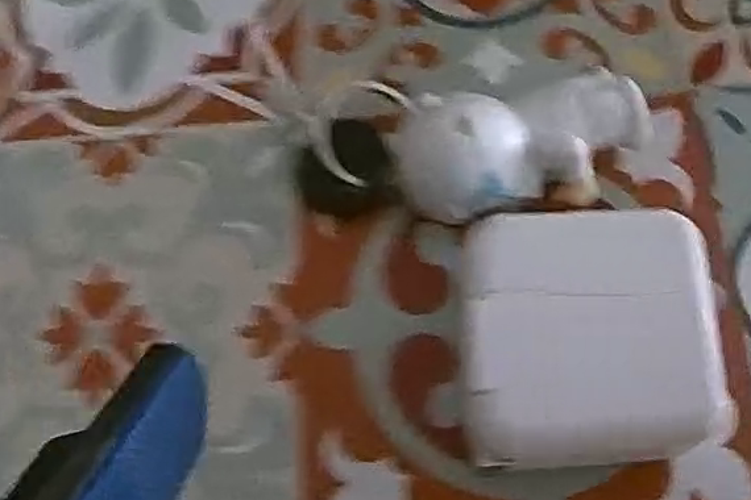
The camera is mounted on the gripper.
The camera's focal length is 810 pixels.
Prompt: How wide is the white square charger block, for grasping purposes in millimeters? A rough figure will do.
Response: 44mm

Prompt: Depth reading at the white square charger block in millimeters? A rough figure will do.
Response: 134mm

